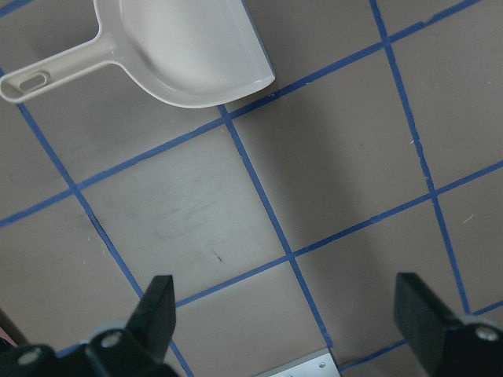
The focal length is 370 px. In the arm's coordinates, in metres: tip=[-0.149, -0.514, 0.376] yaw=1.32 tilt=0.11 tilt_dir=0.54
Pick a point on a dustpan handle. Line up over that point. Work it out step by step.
Dustpan handle: at (42, 76)
Going straight down, the gripper lands at: (250, 141)
Gap right in the image ~ -0.235 m
Gap up in the image ~ 0.092 m
Image right, in the arm's axes = (cos(yaw), sin(yaw)) = (cos(1.32), sin(1.32)) = (0.248, 0.969)
Image up, in the arm's axes = (-sin(yaw), cos(yaw)) = (-0.969, 0.248)
Move = gap right * image right + gap up * image up = -0.235 * (0.248, 0.969) + 0.092 * (-0.969, 0.248) = (-0.147, -0.205) m
Goal = tip + move = (-0.149, -0.514) + (-0.147, -0.205) = (-0.296, -0.719) m
Distance to move = sqrt((-0.147)**2 + (-0.205)**2) = 0.252 m
Already lined up (within 0.02 m)? 0.252 >= 0.02, so no
